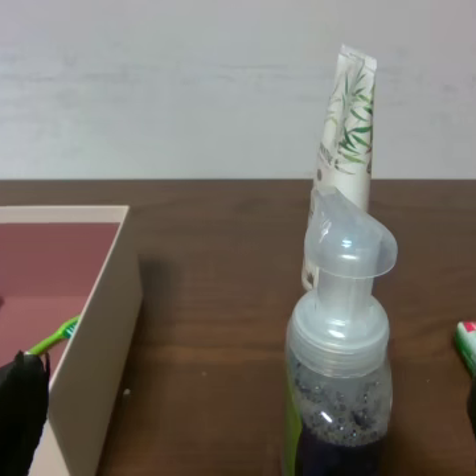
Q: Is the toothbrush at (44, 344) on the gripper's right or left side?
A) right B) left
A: B) left
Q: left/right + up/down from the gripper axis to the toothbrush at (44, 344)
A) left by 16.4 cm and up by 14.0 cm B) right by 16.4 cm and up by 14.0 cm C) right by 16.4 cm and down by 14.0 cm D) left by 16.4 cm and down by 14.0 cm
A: D) left by 16.4 cm and down by 14.0 cm
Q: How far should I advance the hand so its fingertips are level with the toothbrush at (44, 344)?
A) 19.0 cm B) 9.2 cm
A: A) 19.0 cm
